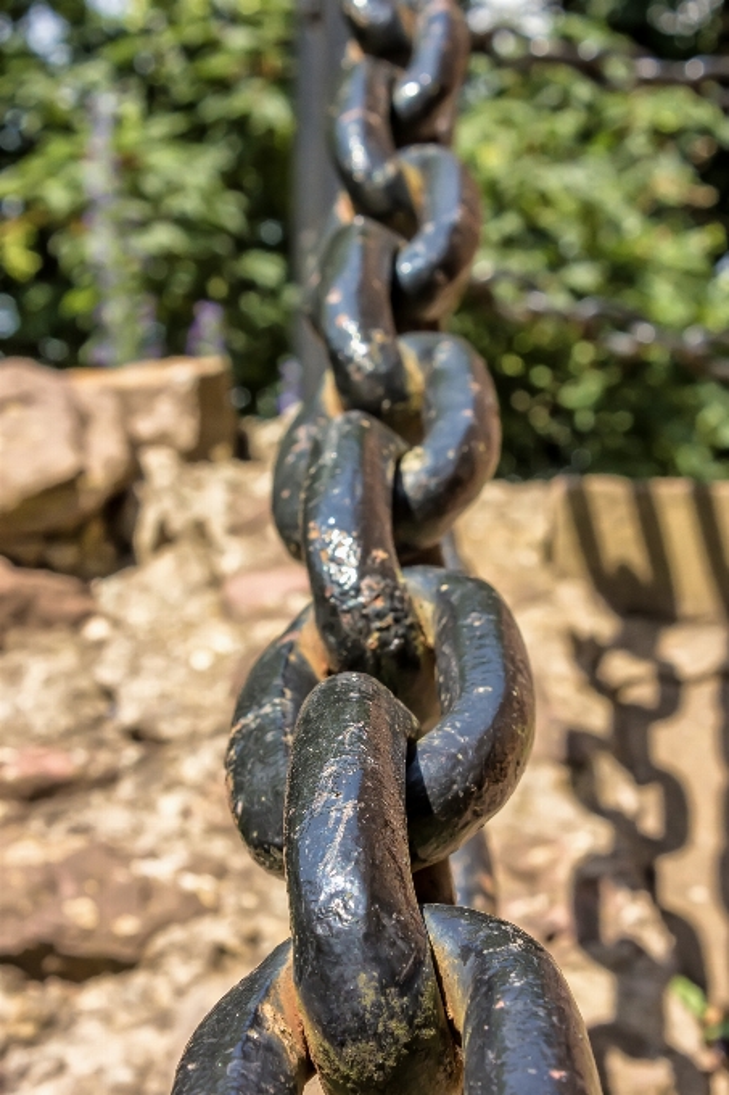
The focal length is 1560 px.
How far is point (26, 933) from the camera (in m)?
1.096
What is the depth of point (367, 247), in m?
0.808
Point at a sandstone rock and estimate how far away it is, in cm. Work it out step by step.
Location: (169, 403)
Edges: (68, 374), (234, 422)
Span in the image = √((234 − 68)² + (422 − 374)²) = 173 px
True span ≈ 18.0 cm
Depth = focal length × true span ÷ span in the image = 1560 × 18.0 ÷ 173 = 162.3 cm
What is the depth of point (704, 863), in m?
1.344
